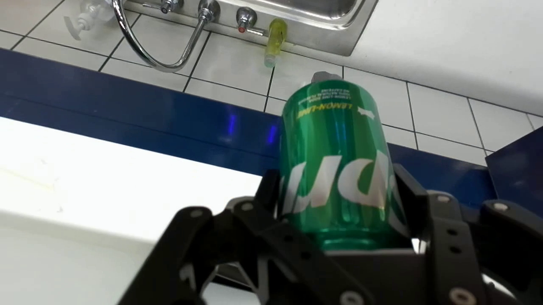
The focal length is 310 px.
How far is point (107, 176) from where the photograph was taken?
0.990ft

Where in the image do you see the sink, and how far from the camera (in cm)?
(316, 39), 87.5 cm

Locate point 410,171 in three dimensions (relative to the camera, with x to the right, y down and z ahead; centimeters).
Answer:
(13.2, 2.2, 30.2)

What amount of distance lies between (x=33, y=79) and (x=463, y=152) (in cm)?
90.9

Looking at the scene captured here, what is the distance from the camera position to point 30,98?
0.262 meters

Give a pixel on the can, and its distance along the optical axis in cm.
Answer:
[335, 161], 13.5 cm

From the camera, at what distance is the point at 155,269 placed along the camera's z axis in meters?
0.087

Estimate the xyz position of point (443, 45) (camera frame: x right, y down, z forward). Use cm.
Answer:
(45.7, -28.1, 84.0)

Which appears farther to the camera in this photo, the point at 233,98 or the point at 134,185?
the point at 233,98

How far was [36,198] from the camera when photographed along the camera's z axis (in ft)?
1.225

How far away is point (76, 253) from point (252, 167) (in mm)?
386

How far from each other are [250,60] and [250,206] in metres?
0.803

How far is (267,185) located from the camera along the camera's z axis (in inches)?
5.75

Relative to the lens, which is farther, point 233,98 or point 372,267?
point 233,98

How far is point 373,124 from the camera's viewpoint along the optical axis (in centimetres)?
15.2

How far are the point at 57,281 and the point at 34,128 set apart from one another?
1.045 feet

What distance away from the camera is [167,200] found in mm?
328

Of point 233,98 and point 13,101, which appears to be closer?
point 13,101

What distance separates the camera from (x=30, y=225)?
0.460m
